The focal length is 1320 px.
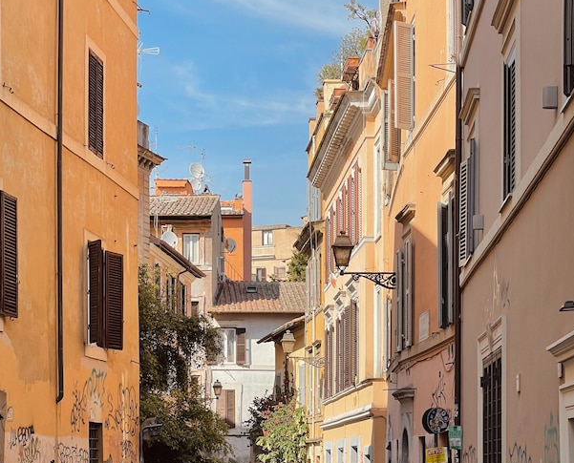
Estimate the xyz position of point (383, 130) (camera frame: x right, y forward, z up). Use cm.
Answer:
(183, 2513, 192)

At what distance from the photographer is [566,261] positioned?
8153 millimetres

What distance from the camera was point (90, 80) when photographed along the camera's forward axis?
19457 millimetres

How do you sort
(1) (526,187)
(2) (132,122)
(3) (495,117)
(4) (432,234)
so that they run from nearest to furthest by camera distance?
(1) (526,187) < (3) (495,117) < (4) (432,234) < (2) (132,122)

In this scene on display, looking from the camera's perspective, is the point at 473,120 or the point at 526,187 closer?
the point at 526,187

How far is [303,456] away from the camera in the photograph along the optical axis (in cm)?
4327

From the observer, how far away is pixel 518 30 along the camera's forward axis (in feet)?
35.2

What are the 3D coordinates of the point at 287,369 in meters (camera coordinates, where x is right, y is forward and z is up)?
(0.04, 51.14, -5.34)

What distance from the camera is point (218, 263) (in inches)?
2500

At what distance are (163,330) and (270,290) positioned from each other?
32.9 metres

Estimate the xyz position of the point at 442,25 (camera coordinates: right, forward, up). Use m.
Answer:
(2.15, 18.26, 2.84)

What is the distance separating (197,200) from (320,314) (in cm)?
2317

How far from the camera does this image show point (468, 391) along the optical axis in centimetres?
1471

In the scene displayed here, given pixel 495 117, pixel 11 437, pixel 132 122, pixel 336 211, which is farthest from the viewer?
pixel 336 211

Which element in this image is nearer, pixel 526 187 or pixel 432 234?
pixel 526 187

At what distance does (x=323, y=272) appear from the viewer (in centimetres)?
3879

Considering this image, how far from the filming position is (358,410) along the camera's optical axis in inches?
1148

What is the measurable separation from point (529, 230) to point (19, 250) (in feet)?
24.4

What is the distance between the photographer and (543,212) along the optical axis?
358 inches

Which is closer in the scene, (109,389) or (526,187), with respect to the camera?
(526,187)

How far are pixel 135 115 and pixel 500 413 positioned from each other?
12.1 metres

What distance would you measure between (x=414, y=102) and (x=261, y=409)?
30220mm

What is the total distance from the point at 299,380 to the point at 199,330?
47.1 ft
